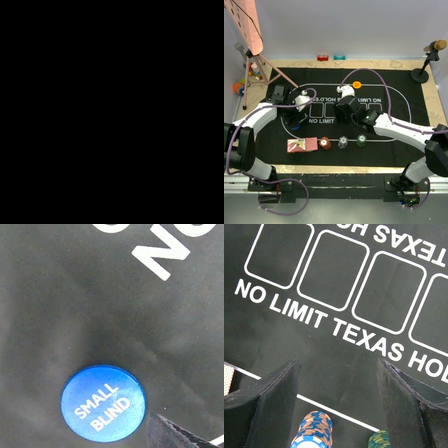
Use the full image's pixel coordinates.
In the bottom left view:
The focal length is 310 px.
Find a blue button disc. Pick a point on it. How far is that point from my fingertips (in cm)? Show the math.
Where the fingertips would meet: at (55, 420), depth: about 14.8 cm
Blue button disc: at (102, 403), depth: about 17.7 cm
Forward = object depth - fingertip depth = 17.7 - 14.8 = 2.9 cm
Right of the fingertips: about 2.5 cm
Down from the fingertips: about -0.5 cm
Straight-line distance = sqrt(forward^2 + right^2 + down^2) = sqrt(2.9^2 + 2.5^2 + (-0.5)^2) = 3.9 cm
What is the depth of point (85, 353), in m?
0.171
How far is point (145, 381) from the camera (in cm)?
17.3
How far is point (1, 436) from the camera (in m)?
0.200
